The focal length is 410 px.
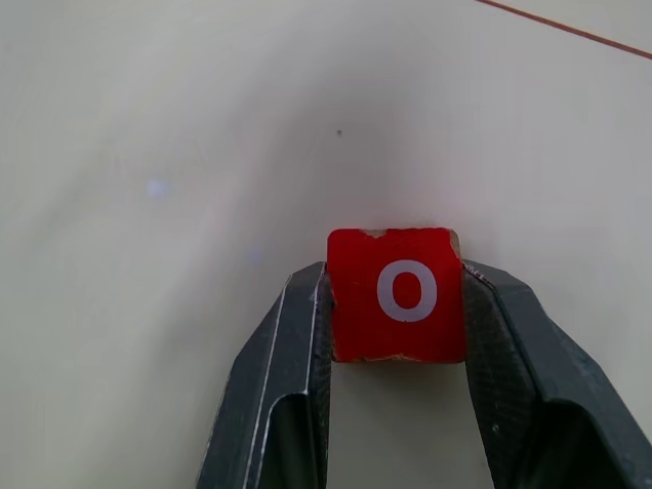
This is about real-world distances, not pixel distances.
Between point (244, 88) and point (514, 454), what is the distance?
12.2 cm

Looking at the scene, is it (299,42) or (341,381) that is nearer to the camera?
(341,381)

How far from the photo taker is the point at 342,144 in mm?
122

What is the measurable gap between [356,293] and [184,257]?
0.166 feet

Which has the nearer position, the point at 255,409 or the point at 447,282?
the point at 255,409

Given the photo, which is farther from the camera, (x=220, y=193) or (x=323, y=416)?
(x=220, y=193)

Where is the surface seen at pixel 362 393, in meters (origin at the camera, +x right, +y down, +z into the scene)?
(0.009, 0.035, 0.096)

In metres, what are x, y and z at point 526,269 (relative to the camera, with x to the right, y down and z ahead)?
(0.053, 0.007, 0.106)

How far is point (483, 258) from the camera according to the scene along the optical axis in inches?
4.23

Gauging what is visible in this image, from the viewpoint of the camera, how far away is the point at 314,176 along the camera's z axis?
0.390 feet

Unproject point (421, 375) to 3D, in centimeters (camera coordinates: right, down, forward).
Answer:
(2.3, 3.2, 9.8)

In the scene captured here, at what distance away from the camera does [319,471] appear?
0.07 m

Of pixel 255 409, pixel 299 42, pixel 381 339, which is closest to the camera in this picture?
pixel 255 409

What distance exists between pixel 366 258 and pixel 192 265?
4.9 centimetres

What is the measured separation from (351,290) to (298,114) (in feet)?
0.20

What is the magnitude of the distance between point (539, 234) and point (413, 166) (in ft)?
0.13

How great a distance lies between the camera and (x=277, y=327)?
7.2cm

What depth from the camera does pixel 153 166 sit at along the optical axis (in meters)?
0.12

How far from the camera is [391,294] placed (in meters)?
0.10

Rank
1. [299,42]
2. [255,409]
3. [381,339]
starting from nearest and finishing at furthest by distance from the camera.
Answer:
[255,409] < [381,339] < [299,42]

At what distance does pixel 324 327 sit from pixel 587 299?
0.07 metres

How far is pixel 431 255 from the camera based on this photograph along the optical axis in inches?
3.84

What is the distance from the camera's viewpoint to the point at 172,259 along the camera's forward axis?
0.371 ft
